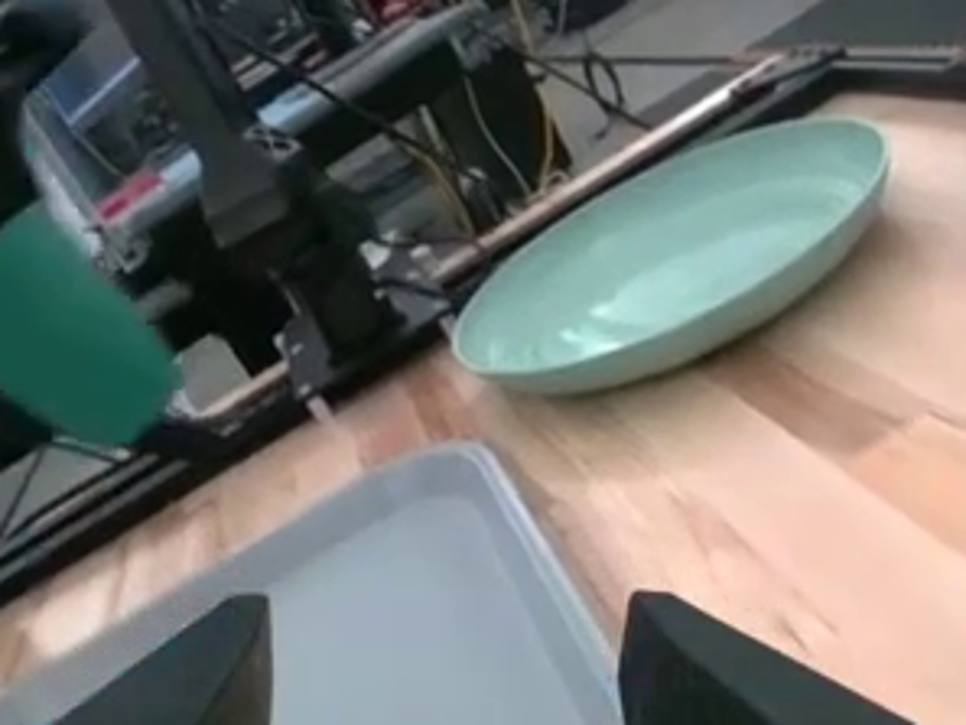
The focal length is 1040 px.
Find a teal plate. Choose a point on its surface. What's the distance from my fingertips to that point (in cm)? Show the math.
Where the fingertips would meet: at (451, 636), depth ≈ 10.9 cm
Teal plate: at (697, 248), depth ≈ 63.8 cm
Ahead = object depth − fingertip depth = 63.8 − 10.9 = 52.9 cm
Right of the fingertips ≈ 20.3 cm
Down from the fingertips ≈ -14.8 cm
Total distance = √(ahead² + right² + down²) = √(52.9² + 20.3² + (-14.8)²) = 58.6 cm
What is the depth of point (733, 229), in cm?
62.3
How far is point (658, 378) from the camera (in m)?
0.529
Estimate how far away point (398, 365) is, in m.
0.760
